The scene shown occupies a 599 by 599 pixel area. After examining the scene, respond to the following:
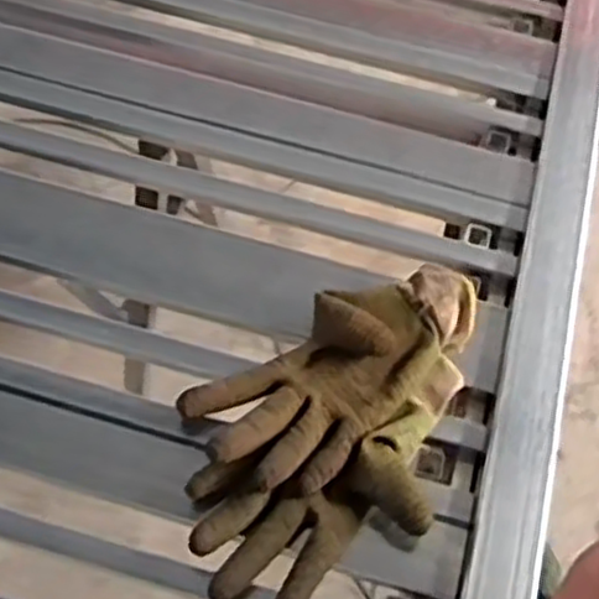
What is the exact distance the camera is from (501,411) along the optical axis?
0.67 m

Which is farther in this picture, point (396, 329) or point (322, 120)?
point (322, 120)

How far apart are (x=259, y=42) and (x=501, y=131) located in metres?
0.26

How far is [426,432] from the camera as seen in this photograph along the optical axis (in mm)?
679

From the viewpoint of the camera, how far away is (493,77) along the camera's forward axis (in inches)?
33.33

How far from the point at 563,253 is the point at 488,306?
7.9cm

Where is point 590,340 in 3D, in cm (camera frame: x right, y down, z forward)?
(52.4, 7.4, 155.9)

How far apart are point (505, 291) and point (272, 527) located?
0.30 metres

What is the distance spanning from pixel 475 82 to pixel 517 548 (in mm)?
449

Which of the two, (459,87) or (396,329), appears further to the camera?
(459,87)

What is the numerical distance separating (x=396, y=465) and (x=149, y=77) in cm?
44.1

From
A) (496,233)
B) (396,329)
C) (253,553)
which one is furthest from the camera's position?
(496,233)

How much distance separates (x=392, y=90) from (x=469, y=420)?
0.34m

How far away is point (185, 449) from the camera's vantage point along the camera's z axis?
67.6 cm

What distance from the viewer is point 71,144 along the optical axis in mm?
811

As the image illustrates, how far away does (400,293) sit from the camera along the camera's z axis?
2.244ft

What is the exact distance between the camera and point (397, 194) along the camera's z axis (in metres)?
0.79

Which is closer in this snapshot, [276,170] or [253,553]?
[253,553]

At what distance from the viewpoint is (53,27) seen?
845mm

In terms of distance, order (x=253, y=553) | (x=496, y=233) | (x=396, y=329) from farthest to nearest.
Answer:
(x=496, y=233)
(x=396, y=329)
(x=253, y=553)

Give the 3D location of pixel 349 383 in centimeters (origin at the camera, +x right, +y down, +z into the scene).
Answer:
(3.8, 6.2, 66.8)

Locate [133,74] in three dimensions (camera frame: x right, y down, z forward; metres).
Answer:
(-0.159, -0.216, 0.831)

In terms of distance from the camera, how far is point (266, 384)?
0.68 m
